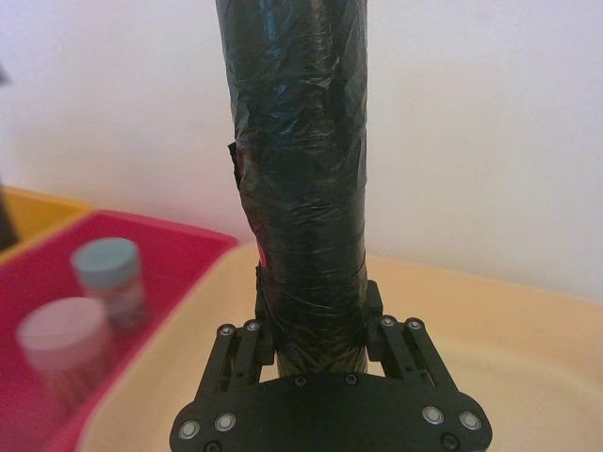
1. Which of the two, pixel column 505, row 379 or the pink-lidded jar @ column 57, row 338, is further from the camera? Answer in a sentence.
In this photo, of pixel column 505, row 379 and the pink-lidded jar @ column 57, row 338, the more distant one is pixel column 505, row 379.
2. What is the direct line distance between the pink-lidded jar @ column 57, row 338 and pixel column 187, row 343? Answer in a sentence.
The actual distance between the pink-lidded jar @ column 57, row 338 and pixel column 187, row 343 is close to 8.8 cm.
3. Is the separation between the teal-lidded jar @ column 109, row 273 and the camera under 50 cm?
Yep
